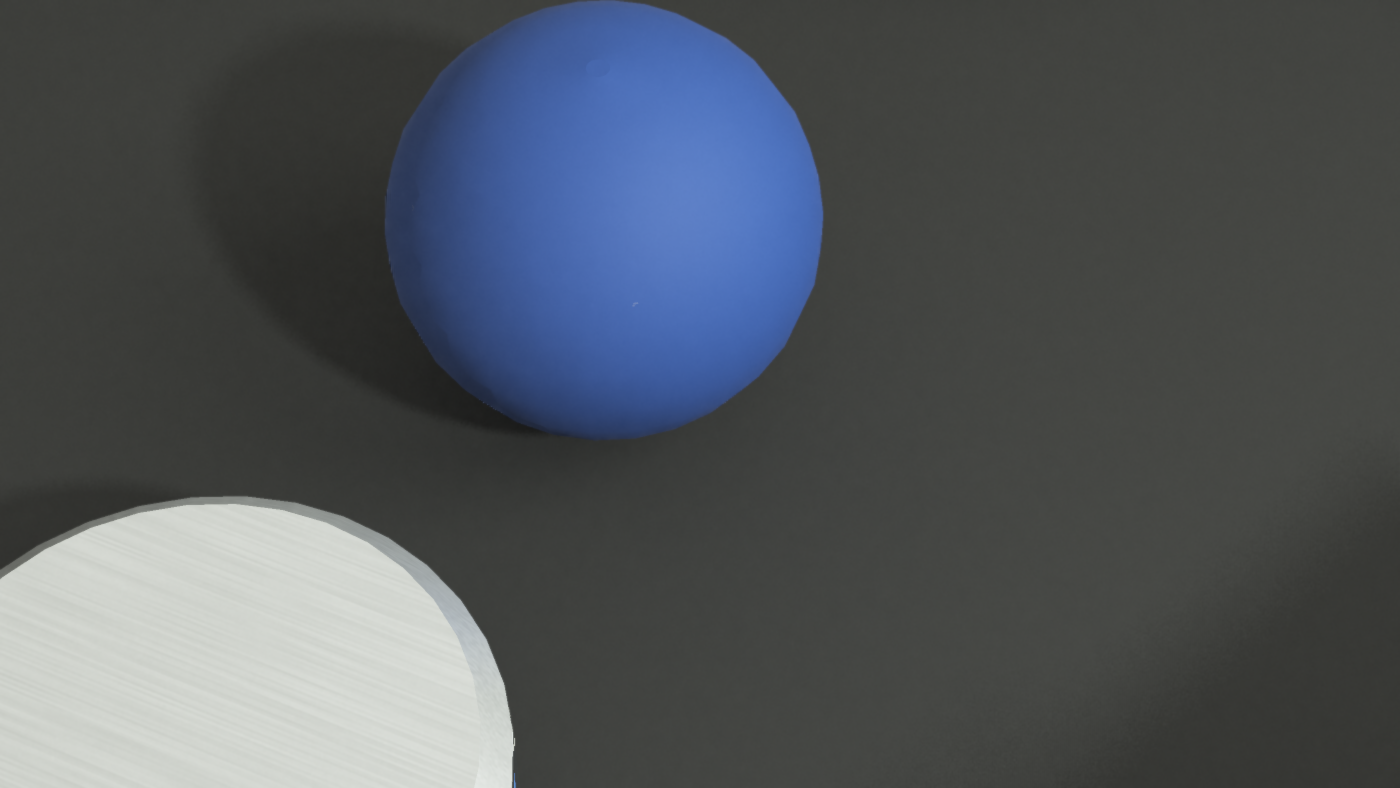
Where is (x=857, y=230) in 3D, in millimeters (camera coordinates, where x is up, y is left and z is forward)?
(28, -27, 410)

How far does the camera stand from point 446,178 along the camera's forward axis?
13.48 inches

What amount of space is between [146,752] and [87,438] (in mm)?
87

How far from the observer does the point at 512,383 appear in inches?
13.76

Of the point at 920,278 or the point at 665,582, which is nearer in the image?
the point at 665,582

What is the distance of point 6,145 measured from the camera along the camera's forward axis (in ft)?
1.381

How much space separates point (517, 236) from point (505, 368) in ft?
0.071

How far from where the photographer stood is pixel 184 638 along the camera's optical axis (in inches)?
12.65

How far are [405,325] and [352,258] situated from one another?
18 millimetres

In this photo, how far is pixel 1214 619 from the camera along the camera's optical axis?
0.365 meters

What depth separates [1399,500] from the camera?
378 mm

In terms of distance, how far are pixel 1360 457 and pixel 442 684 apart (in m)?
0.156

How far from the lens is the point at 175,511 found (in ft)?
1.094

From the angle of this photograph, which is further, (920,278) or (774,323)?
(920,278)

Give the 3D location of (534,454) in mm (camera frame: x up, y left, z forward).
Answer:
(-10, 26, 382)

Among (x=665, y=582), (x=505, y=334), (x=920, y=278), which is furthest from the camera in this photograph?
(x=920, y=278)

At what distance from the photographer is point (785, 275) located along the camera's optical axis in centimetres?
35.0

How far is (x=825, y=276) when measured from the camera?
0.404m

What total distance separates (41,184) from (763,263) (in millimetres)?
143

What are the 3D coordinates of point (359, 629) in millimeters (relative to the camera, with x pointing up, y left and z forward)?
(-32, 46, 322)

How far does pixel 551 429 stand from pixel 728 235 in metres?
0.044

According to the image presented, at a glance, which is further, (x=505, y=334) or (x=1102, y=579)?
(x=1102, y=579)

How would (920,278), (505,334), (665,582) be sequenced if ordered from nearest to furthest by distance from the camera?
(505,334)
(665,582)
(920,278)
